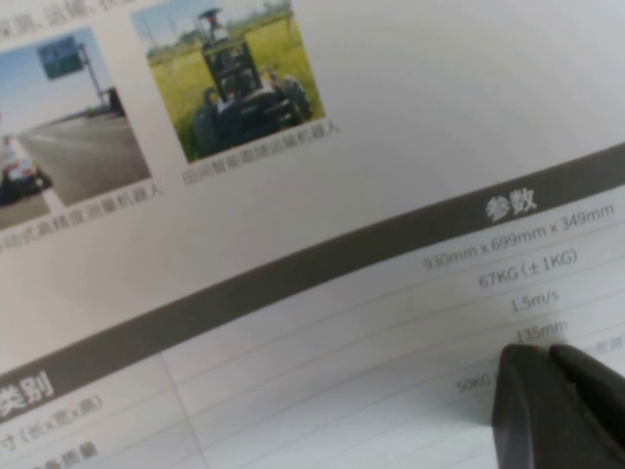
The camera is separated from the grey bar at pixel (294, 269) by 10.1 cm.
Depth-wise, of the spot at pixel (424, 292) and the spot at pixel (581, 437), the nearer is the spot at pixel (581, 437).
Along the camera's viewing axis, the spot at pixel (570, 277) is 10.9 cm out.
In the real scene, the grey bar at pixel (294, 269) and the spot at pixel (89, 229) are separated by 3.4 cm, point to point.
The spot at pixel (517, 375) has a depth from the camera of 10.1 cm.
